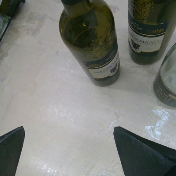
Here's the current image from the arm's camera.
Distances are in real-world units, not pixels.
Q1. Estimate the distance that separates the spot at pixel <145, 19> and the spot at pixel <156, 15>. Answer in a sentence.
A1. The spot at pixel <145, 19> and the spot at pixel <156, 15> are 0.014 meters apart.

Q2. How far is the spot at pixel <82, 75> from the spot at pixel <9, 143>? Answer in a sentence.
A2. As the crow flies, the spot at pixel <82, 75> to the spot at pixel <9, 143> is 0.306 meters.

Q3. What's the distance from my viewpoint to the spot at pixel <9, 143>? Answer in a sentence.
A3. From the look of it, the spot at pixel <9, 143> is 0.102 meters from the camera.

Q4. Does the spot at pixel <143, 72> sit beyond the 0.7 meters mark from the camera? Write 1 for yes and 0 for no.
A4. 0

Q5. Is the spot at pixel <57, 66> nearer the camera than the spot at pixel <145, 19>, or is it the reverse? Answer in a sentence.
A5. Depth-wise, of the spot at pixel <57, 66> and the spot at pixel <145, 19>, the nearer is the spot at pixel <145, 19>.

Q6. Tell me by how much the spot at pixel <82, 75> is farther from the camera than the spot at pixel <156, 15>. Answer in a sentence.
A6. Taking the spot at pixel <156, 15> as the reference, the spot at pixel <82, 75> is farther away by 0.180 meters.

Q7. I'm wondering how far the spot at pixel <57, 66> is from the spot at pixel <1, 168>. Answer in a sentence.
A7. The distance separating the spot at pixel <1, 168> and the spot at pixel <57, 66> is roughly 0.349 meters.

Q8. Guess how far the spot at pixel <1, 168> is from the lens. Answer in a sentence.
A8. From the look of it, the spot at pixel <1, 168> is 0.089 meters from the camera.

